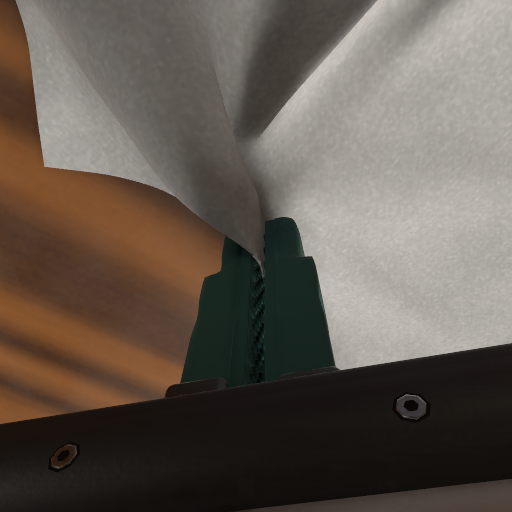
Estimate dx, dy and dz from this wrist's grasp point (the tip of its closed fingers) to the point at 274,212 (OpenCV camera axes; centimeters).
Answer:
(0.3, -1.2, 0.3)

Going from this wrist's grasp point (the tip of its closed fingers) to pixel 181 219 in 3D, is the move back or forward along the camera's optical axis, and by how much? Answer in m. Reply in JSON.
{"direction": "forward", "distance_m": 0.035}

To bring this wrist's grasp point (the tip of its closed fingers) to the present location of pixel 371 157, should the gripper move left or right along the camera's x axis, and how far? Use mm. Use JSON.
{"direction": "right", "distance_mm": 39}

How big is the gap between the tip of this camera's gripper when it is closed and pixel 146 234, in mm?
66

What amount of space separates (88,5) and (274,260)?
86mm

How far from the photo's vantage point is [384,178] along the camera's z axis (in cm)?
16.3

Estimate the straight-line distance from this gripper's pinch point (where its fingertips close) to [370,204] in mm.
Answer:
46

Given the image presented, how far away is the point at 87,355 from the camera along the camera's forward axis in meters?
0.23

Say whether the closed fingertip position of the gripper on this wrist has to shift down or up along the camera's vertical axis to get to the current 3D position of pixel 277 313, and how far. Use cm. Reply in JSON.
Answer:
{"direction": "down", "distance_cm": 1.7}

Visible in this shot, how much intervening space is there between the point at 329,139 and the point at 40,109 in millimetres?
110

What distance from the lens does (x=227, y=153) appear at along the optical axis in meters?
0.12

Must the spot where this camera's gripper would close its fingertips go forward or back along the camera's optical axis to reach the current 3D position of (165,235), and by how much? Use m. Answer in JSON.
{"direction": "forward", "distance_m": 0.039}

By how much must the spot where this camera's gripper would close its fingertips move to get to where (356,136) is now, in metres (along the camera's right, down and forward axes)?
(0.033, -0.039, 0.001)

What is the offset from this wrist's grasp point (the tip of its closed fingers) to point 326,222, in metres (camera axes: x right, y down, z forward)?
(0.024, -0.009, 0.013)

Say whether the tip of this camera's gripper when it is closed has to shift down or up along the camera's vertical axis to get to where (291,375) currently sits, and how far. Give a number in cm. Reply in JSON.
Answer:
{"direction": "down", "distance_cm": 2.6}

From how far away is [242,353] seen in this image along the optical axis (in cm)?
9.3

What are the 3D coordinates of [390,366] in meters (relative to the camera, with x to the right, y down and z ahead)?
(0.020, 0.016, 0.063)

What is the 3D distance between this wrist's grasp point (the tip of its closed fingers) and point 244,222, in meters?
0.03

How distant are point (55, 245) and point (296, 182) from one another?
0.380 ft

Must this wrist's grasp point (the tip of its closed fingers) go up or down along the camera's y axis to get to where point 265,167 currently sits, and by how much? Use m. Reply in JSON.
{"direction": "up", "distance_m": 0.027}
